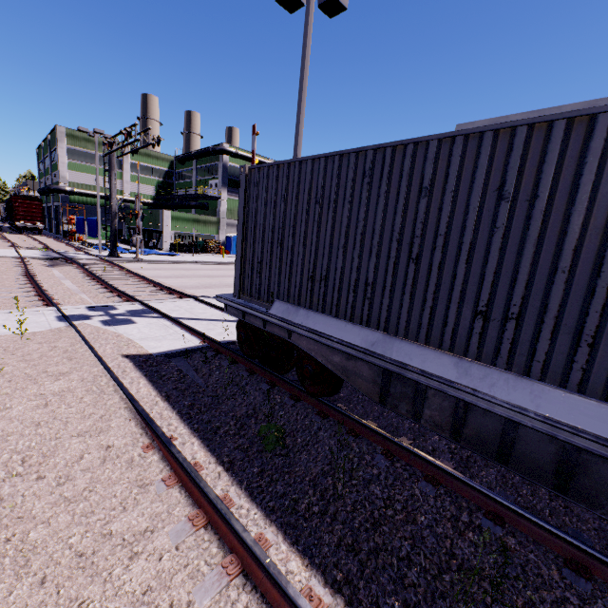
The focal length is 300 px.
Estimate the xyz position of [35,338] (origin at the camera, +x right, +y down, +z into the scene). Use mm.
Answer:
(-6125, 791, 6938)

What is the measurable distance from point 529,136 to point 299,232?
3.14 m

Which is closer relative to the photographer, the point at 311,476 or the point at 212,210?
the point at 311,476

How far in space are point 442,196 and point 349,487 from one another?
3604 mm

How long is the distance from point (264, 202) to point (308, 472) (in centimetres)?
446

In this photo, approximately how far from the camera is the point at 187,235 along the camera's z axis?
136ft

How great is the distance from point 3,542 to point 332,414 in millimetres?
3882

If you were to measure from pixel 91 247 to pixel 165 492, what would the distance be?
3600 cm

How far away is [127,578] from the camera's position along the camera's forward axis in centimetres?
245

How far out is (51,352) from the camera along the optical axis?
6.21 m

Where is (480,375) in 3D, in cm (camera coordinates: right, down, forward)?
(183, 74, 316)

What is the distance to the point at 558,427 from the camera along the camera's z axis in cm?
265

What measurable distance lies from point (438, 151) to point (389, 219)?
896 millimetres

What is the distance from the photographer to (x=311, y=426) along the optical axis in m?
4.76

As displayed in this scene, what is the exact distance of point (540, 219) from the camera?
2.80 metres

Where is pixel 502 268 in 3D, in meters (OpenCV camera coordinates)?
(2.00, -0.36, 3.07)

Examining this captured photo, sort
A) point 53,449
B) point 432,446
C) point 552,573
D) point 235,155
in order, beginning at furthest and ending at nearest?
point 235,155 → point 432,446 → point 53,449 → point 552,573

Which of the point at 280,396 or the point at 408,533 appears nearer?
the point at 408,533

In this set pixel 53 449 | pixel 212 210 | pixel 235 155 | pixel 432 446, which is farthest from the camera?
pixel 212 210

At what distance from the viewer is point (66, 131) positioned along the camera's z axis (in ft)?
139

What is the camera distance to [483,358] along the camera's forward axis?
3250mm

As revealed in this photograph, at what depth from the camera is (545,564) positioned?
2885 mm

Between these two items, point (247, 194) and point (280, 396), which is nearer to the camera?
point (280, 396)
